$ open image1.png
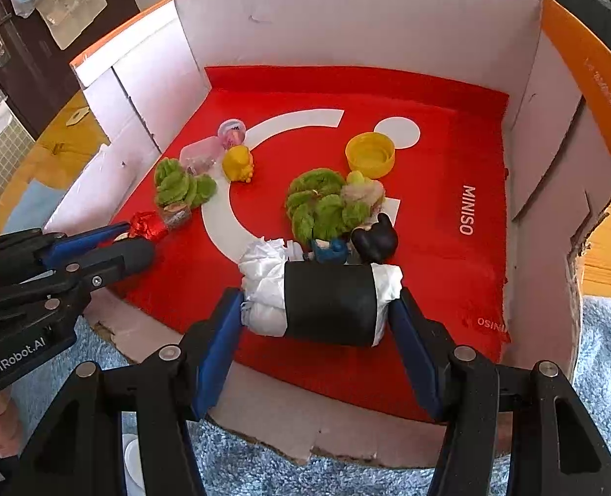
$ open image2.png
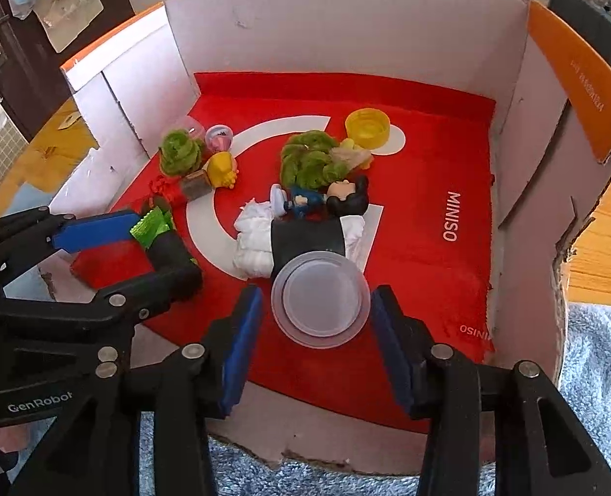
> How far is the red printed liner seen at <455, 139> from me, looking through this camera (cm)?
around 18.0cm
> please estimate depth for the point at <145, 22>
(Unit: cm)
around 16.5cm
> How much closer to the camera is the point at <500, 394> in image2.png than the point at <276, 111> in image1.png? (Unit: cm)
15.8cm
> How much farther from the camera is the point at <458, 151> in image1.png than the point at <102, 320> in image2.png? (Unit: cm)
8.4cm
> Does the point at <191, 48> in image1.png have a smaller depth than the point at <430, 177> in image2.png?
no
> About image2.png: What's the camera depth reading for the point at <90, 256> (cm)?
around 17.9cm
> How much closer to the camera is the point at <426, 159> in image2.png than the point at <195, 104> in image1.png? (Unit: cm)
6.7cm
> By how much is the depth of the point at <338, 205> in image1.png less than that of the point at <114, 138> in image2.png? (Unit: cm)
5.3cm
